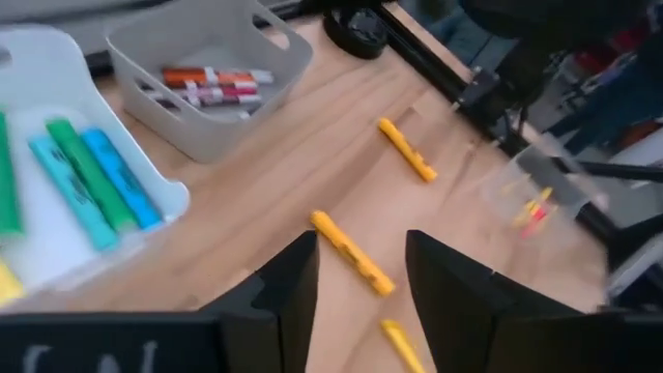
**Question:** Hit the grey bin near column 197, row 32 sideways toward the farthest side edge of the frame. Which way is that, left or right?
**Answer:** right

**Question:** If the gripper shifted slightly right, as seen from its camera, would its distance to the thin yellow marker near column 395, row 332 become smaller or larger?
**Answer:** smaller

**Question:** For a narrow frame that holds only half the photo, left or right, which half should go in so the part of the white bin near column 52, row 258 is included?
**Answer:** left

